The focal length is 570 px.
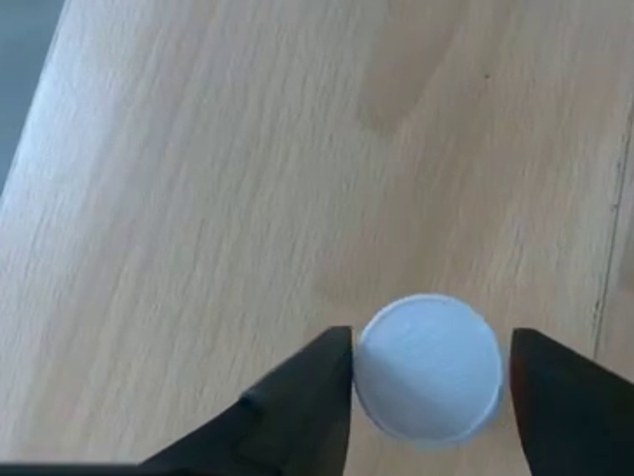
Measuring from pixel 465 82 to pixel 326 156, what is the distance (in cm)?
4.8

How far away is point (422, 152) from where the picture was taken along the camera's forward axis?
0.548 ft

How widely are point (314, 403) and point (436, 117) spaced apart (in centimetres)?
11.7

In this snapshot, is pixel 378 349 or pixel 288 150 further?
pixel 288 150

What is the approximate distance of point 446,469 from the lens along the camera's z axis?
0.147 m

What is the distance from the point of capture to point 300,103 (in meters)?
0.182

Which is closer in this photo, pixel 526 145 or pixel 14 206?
pixel 526 145

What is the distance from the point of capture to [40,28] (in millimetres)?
1531

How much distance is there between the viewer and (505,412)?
0.146 meters

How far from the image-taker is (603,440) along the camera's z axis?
65mm

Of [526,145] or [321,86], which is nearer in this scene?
[526,145]

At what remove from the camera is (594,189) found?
0.150 meters

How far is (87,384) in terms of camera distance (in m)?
0.183

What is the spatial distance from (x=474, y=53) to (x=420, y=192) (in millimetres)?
47

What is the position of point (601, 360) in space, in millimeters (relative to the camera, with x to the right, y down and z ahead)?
(146, 62, 270)

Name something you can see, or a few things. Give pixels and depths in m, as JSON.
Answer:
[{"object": "white cap", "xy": [427, 367], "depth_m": 0.095}]

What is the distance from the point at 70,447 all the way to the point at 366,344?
0.411ft

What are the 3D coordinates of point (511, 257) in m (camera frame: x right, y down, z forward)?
(0.055, 0.005, 0.153)
